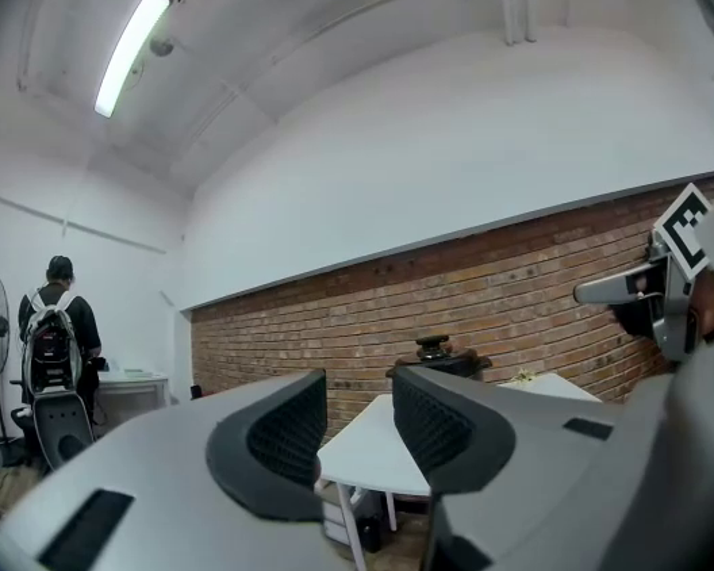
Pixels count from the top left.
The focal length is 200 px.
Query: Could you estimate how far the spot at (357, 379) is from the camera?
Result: Roughly 1048 millimetres
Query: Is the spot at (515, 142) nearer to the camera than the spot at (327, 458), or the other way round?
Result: The spot at (327, 458)
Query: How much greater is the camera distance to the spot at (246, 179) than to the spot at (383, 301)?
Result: Roughly 618 millimetres
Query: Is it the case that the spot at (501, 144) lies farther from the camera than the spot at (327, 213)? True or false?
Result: False
